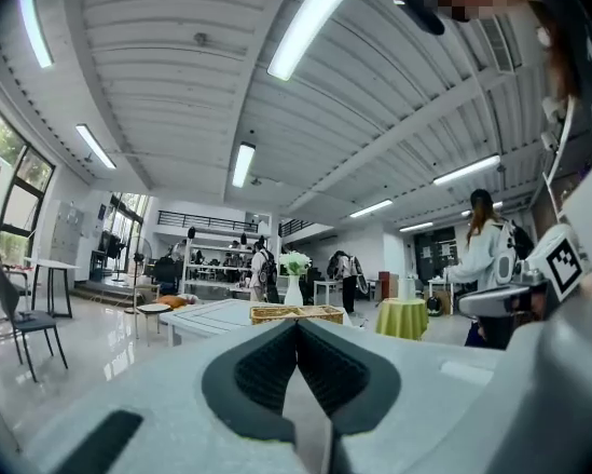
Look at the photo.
Q: How far into the scene is the spot at pixel <367, 158>, counting from the camera in centimeters? Number only.
A: 235
Q: Roughly how much farther back than the white table at <209, 314> is the spot at pixel <358, 138> in centimeters? Number only.
A: 148
Q: Quick one: the spot at pixel <380, 133> nearer the lens than the spot at pixel <154, 280>? Yes or no?
A: Yes
